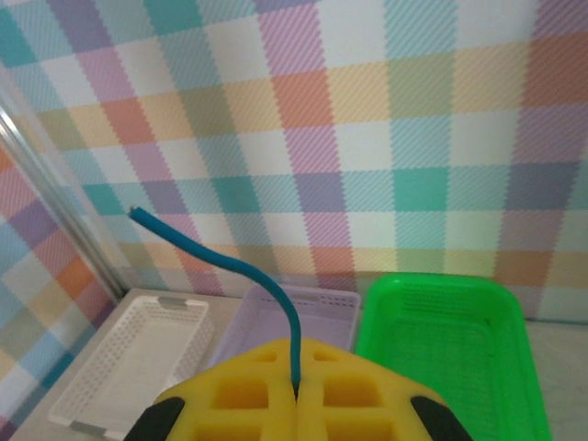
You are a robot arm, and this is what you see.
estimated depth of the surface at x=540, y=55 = 18 in
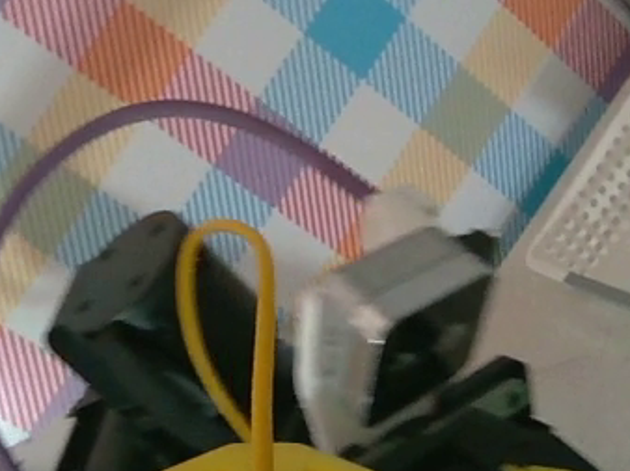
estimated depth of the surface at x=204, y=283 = 10 in
